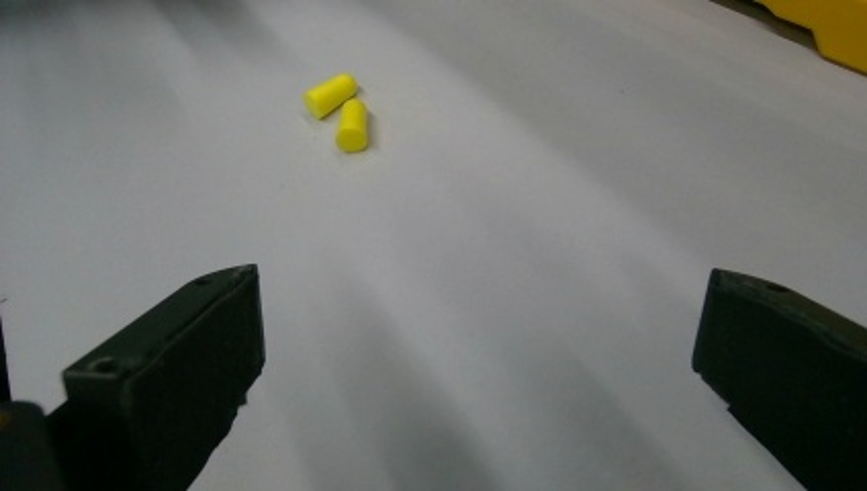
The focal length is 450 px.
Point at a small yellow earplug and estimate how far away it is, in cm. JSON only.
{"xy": [330, 95], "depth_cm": 19.5}
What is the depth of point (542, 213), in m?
0.156
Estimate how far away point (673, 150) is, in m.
0.164
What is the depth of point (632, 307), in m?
0.132
